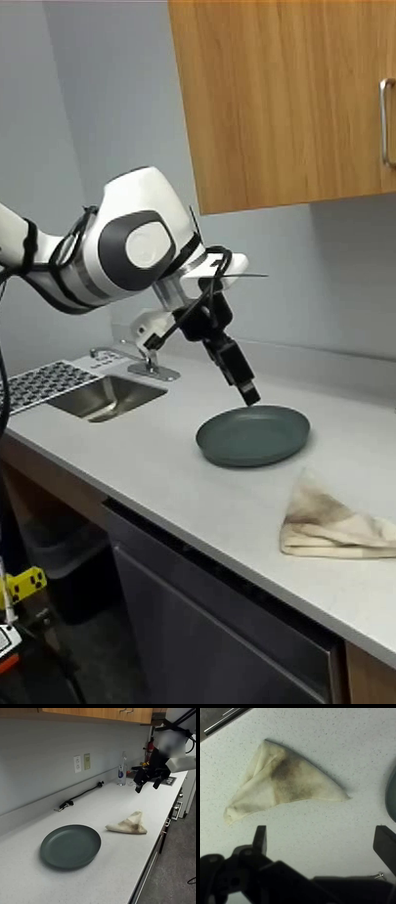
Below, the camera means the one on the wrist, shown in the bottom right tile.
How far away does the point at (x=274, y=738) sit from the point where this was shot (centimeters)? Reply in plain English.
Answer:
Along the camera's viewing axis, the point at (x=274, y=738) is 36.1 centimeters out.
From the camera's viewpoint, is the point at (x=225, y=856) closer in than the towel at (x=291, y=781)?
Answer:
No.
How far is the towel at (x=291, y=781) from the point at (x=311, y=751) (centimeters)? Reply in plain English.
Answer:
The vector from the towel at (x=291, y=781) to the point at (x=311, y=751) has a length of 6.9 centimeters.
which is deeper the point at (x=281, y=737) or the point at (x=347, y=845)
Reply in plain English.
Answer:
Given the point at (x=281, y=737) and the point at (x=347, y=845), the farther one from the lens is the point at (x=347, y=845).
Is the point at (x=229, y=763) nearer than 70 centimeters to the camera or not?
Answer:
Yes.
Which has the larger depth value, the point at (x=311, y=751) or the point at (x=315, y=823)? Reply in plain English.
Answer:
Ranking the point at (x=311, y=751) and the point at (x=315, y=823) by depth, the farther comes out as the point at (x=315, y=823).
